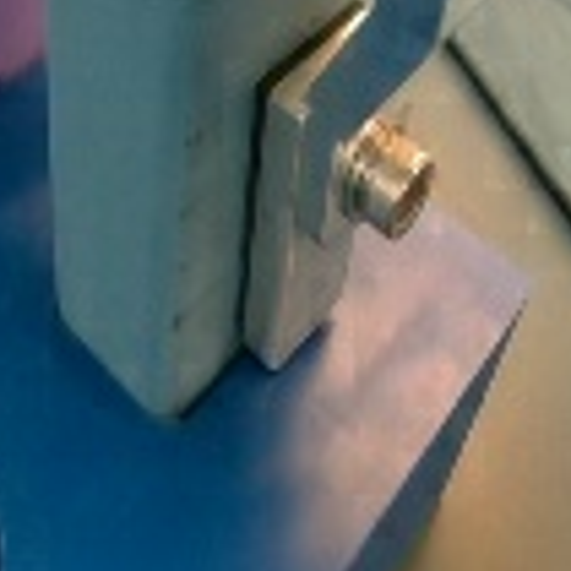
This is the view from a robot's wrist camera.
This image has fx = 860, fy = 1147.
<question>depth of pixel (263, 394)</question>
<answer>Along the camera's viewing axis, pixel (263, 394) is 14.3cm out.</answer>
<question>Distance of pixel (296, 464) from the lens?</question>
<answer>Looking through the camera, pixel (296, 464) is about 13.7cm away.</answer>
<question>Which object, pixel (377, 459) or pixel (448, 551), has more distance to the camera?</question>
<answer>Looking at pixel (377, 459) and pixel (448, 551), the one further back is pixel (448, 551).</answer>
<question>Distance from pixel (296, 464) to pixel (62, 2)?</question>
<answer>Pixel (62, 2) and pixel (296, 464) are 6.3cm apart.</answer>
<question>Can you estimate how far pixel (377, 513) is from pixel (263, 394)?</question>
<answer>Pixel (263, 394) and pixel (377, 513) sit about 2.4cm from each other.</answer>
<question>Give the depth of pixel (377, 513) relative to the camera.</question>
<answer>Pixel (377, 513) sits 13.5cm from the camera.</answer>
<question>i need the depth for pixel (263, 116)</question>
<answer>The camera's distance to pixel (263, 116) comes out to 12.2cm.</answer>
